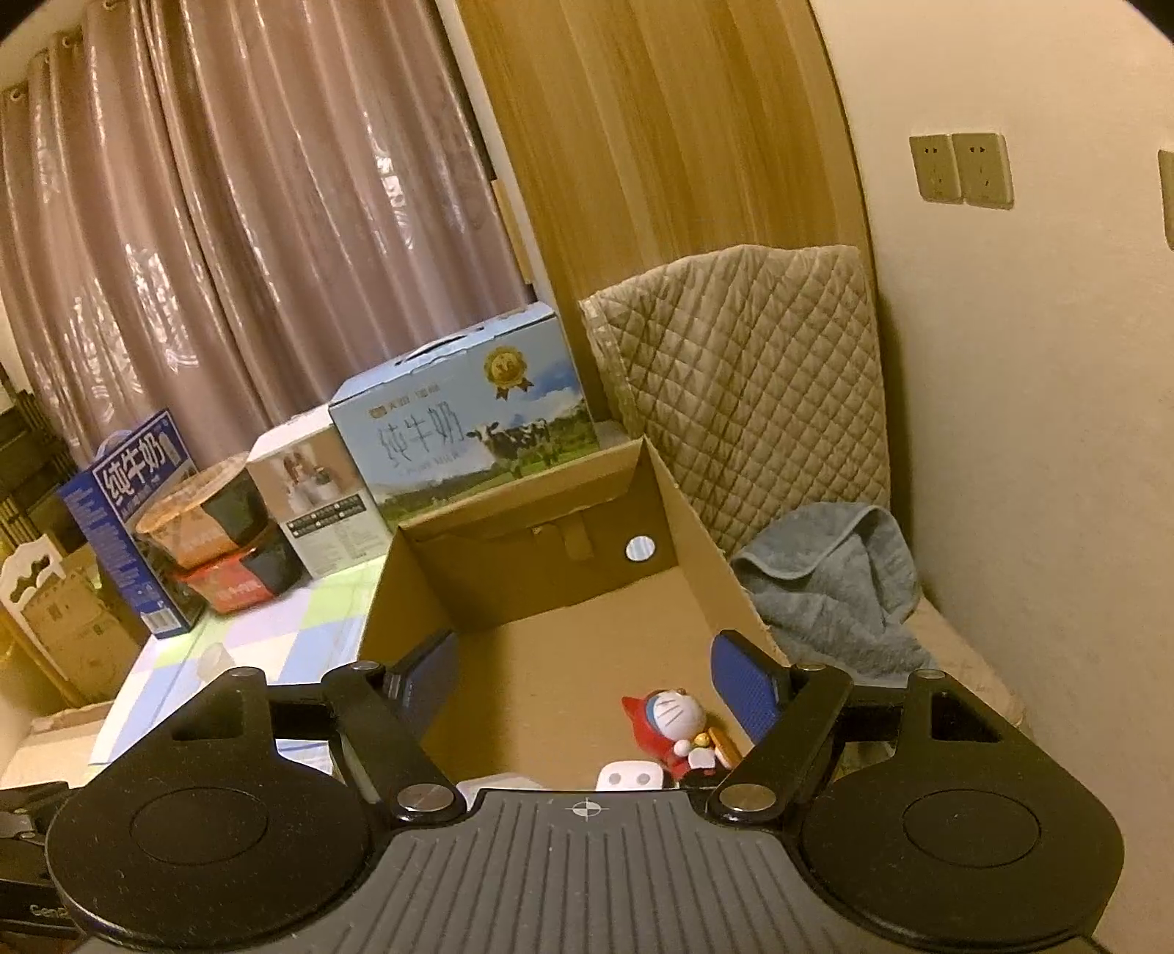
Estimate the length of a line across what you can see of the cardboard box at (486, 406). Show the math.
True size ~ 27.2 cm
Edge pixels: (352, 457), (575, 373)
Apparent size = sqrt((575 - 352)**2 + (457 - 373)**2) = 238 px
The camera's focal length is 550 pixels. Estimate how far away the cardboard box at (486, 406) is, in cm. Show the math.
Distance from the camera = focal length * true size / apparent size = 550 * 27.2 / 238 = 62.9 cm
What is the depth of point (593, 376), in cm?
71.3
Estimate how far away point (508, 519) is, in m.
0.430
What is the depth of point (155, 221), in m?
1.111
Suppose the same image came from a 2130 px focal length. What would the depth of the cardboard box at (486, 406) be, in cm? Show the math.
Distance from the camera = focal length * true size / apparent size = 2130 * 27.2 / 238 = 243.4 cm
